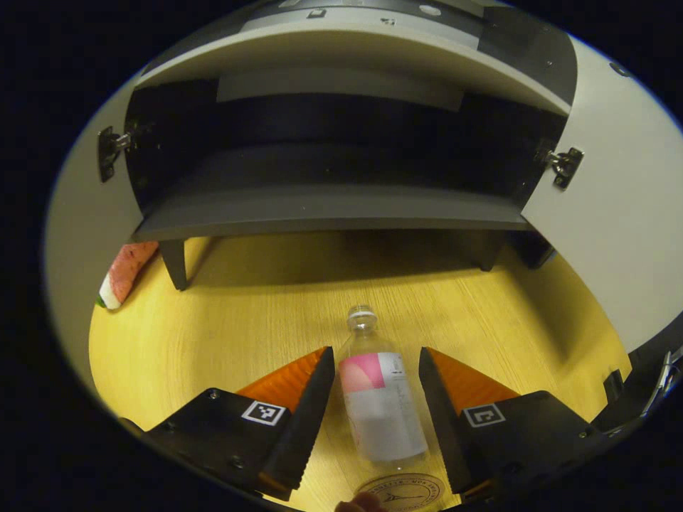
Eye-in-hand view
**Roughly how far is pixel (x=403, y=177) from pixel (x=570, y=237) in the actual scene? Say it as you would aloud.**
twenty-two centimetres

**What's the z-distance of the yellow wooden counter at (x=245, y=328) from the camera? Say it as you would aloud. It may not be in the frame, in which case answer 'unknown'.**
twenty-two centimetres

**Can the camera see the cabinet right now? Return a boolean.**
true

